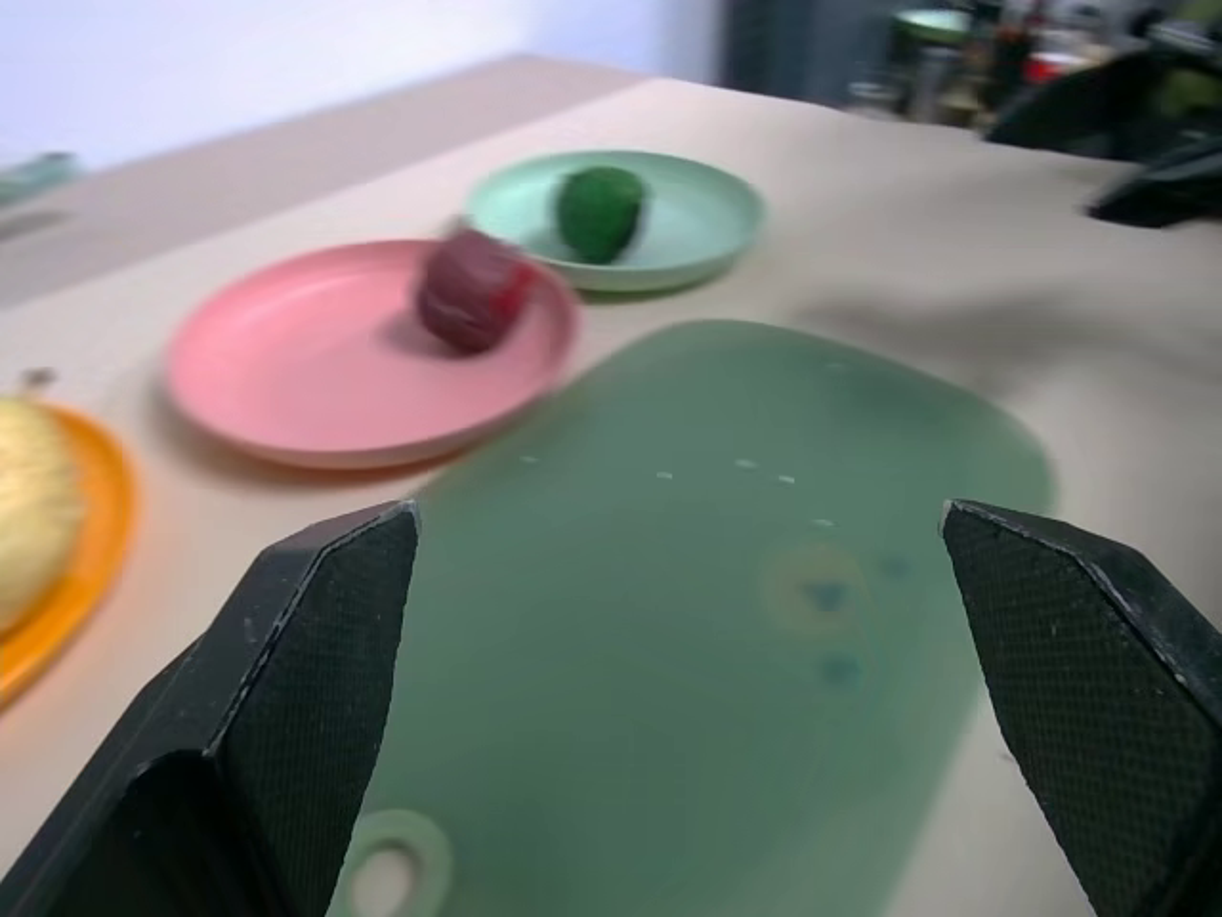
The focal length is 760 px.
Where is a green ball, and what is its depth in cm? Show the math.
Pixel: (600, 201)
Endpoints: (557, 203), (638, 223)
Span in pixels = sqrt((638 - 557)^2 + (223 - 203)^2) = 83 px
Physical span: about 4.9 cm
Distance from the camera = focal length * physical span / span in pixels = 760 * 4.9 / 83 = 44.9 cm
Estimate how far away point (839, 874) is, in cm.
19.2
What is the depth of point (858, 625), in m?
0.25
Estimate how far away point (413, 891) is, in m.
0.19
